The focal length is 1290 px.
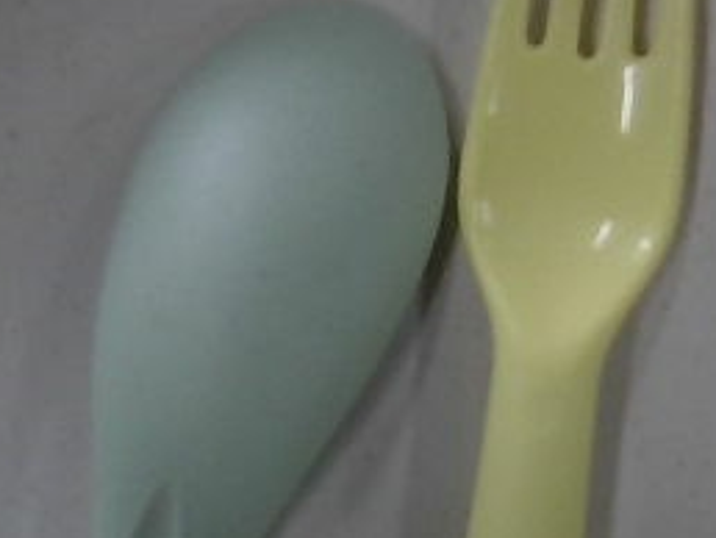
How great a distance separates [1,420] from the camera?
6.33 inches

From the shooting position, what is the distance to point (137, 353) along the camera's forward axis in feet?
0.47

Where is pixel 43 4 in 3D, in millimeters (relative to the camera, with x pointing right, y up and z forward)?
(-37, 31, 156)

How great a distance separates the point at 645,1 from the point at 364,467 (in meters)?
0.06

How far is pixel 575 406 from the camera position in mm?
145

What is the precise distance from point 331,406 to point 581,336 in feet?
0.10

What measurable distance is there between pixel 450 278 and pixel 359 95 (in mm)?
24

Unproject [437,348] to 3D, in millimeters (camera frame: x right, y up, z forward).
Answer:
(10, -10, 155)

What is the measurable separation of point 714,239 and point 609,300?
16mm

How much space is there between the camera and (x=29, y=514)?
0.16 metres

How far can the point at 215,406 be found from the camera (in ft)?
0.47

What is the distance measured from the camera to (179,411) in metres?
0.14

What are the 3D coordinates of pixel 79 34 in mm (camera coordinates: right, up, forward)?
(-33, 28, 157)

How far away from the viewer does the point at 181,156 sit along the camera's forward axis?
0.14 meters

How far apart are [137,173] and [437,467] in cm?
5.0

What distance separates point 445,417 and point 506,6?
48 millimetres

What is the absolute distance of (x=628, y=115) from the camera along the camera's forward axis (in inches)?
5.73

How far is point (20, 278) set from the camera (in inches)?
6.29
